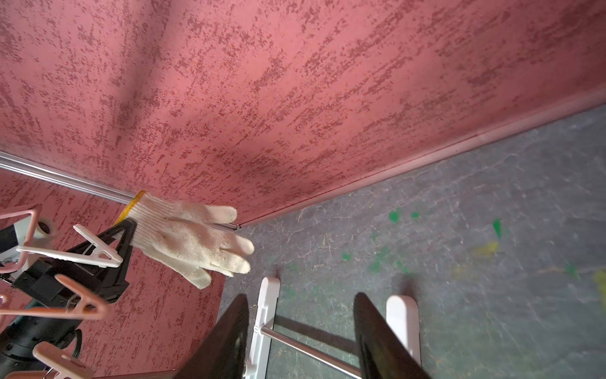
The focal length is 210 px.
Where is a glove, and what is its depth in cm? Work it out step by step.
Position in the image: (175, 236)
Opposite edges: (135, 196), (249, 269)
Size in the image = √((249 - 135)² + (269 - 196)²) = 135 px
True size ≈ 20.2 cm
Distance from the camera = focal length × true size / size in the image = 210 × 20.2 / 135 = 31.4 cm
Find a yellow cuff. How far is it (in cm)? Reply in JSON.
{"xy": [135, 199], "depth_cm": 31.4}
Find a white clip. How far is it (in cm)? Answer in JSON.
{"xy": [102, 251], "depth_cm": 26.8}
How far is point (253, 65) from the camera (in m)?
0.297
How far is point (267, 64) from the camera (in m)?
0.294
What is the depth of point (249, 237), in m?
0.841
